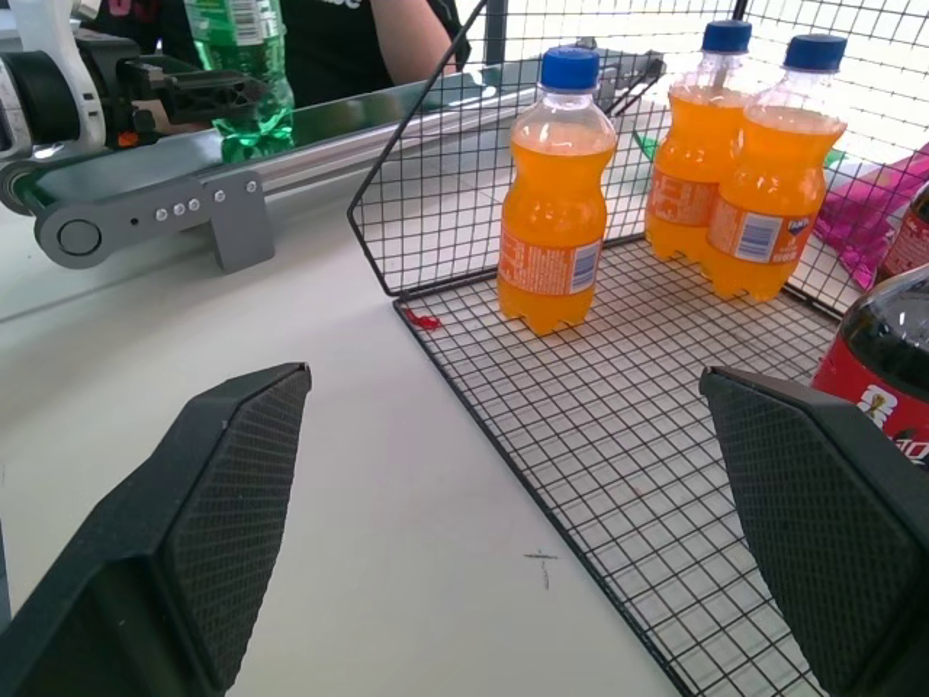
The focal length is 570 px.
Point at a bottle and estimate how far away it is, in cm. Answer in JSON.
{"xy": [562, 138], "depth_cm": 29.4}
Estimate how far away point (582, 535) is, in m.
0.247
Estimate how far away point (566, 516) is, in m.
0.255
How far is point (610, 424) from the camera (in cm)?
30.1
